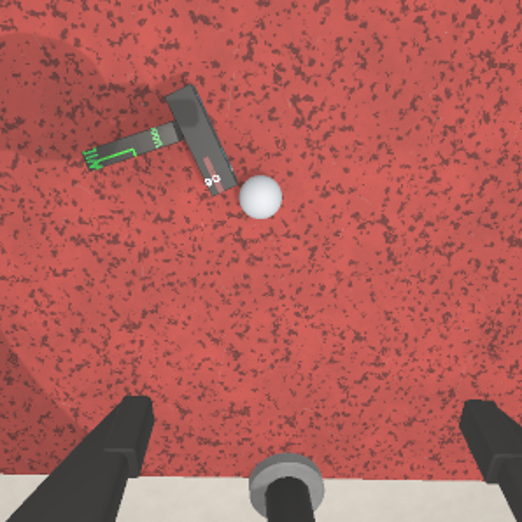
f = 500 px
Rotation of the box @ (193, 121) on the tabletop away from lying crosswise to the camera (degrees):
66 deg
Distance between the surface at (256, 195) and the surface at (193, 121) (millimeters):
82 millimetres
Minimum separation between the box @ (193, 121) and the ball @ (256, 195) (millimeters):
7 millimetres
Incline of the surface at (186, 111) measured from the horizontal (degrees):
0 deg
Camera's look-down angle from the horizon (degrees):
74 deg
